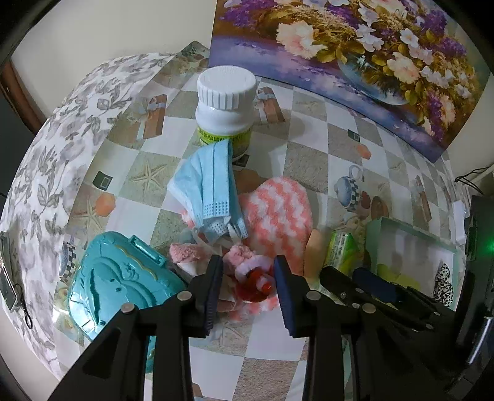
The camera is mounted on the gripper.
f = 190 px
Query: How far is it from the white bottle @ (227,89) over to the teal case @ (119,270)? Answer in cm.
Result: Approximately 14.7 centimeters.
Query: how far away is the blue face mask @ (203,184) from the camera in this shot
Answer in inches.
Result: Looks like 6.1 inches.
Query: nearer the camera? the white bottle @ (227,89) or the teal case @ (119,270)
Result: The teal case.
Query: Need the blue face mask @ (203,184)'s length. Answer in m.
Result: Approximately 0.089 meters.
